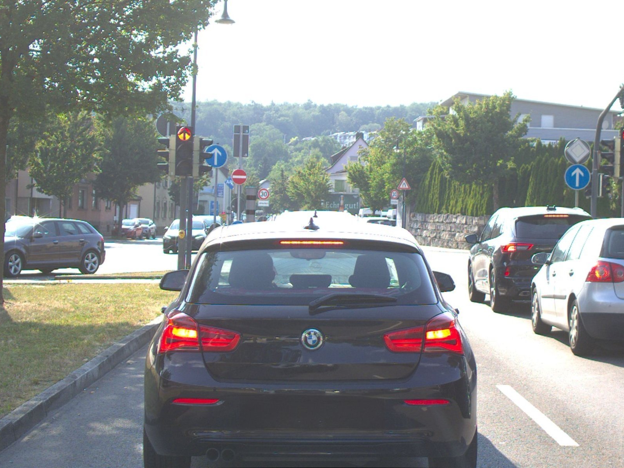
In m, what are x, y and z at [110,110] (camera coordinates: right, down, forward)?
(-2.93, -1.79, 19.52)

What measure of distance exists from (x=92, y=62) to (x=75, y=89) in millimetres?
424

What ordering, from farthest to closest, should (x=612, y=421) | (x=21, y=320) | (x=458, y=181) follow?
(x=458, y=181), (x=21, y=320), (x=612, y=421)

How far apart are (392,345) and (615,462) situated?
249 cm

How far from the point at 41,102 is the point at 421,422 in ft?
38.6

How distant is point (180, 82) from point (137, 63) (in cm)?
141

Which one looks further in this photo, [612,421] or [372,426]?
[612,421]

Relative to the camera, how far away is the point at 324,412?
6457 mm

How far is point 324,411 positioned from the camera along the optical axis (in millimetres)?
6504

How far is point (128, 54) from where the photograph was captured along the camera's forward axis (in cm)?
1770

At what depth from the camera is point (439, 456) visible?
6508 millimetres

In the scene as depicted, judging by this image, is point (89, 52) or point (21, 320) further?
point (89, 52)

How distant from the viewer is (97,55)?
1762 centimetres

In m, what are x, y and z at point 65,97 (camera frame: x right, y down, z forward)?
(-3.17, -1.74, 17.21)

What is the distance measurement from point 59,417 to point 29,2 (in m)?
11.5

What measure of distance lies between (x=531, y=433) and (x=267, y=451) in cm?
338

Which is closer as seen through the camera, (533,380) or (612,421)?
(612,421)

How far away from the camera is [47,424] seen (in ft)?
30.4

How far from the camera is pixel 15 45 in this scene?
17.6 metres

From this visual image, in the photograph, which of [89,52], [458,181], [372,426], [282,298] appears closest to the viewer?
[372,426]

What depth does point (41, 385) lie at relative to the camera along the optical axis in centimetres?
1050

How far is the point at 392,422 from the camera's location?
6.38 meters

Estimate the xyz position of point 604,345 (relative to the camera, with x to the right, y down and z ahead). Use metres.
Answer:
(3.06, 1.16, 14.00)
